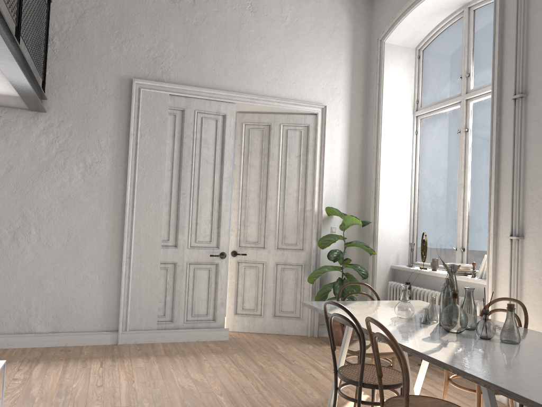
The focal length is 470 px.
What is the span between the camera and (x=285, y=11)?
5872 mm

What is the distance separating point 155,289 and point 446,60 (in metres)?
4.30

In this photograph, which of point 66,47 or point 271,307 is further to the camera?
point 271,307

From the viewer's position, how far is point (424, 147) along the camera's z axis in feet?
19.2

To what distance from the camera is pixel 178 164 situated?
5.43m

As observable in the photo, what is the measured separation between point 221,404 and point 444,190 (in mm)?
3491

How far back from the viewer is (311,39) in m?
5.98

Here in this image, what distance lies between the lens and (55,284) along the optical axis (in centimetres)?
495

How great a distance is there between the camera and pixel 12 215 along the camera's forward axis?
4837mm

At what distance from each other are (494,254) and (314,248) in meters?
2.35

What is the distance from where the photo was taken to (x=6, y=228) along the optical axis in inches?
189

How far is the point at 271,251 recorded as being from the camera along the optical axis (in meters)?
5.96

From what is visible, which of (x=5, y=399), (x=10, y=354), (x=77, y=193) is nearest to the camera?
(x=5, y=399)

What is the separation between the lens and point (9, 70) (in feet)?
11.7

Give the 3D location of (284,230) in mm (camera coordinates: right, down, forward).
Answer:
(172, 295, 5974)

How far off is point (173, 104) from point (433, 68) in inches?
125

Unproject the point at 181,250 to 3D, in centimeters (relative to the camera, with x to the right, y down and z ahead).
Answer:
(-103, 50, 541)

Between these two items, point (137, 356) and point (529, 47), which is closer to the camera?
point (529, 47)

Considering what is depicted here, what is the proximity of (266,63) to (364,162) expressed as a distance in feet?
5.89

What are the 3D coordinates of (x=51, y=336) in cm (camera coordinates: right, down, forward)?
(-230, 135, 490)

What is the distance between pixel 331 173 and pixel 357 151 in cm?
49

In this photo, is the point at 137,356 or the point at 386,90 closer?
the point at 137,356

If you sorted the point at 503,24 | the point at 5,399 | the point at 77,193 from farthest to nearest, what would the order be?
1. the point at 77,193
2. the point at 503,24
3. the point at 5,399
